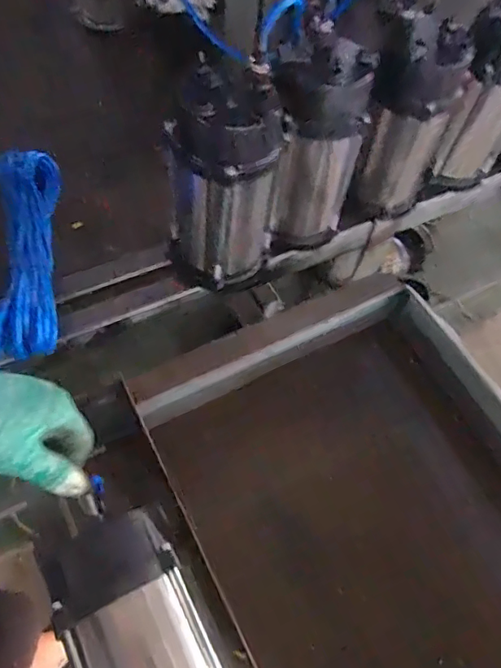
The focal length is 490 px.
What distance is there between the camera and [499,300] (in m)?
1.521

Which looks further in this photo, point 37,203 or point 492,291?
point 492,291

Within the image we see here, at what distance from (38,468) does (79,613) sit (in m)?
0.130

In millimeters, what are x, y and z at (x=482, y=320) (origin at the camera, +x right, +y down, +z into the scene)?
(749, -43, 1593)

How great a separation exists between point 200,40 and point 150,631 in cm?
91.7

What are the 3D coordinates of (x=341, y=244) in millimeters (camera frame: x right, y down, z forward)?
(144, -141, 776)

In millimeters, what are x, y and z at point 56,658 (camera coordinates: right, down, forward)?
(-399, 669, 1017)

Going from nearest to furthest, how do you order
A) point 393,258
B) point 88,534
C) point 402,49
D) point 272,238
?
point 88,534
point 402,49
point 272,238
point 393,258

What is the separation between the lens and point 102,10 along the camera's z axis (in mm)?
1028

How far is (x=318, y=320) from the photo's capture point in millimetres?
691

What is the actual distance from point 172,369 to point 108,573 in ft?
0.912

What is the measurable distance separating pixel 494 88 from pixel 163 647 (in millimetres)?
775

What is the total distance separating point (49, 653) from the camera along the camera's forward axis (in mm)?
1014

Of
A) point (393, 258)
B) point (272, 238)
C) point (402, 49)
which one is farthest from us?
point (393, 258)

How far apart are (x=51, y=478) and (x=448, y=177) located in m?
0.731

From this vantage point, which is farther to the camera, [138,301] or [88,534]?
[138,301]

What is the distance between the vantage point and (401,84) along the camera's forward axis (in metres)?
0.623

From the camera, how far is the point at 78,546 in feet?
1.389

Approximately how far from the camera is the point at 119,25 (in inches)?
42.46

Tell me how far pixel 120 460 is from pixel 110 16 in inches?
37.95

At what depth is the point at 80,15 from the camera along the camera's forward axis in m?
1.020

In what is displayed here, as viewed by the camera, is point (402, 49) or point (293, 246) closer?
point (402, 49)

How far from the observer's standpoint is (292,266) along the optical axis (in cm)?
77.3
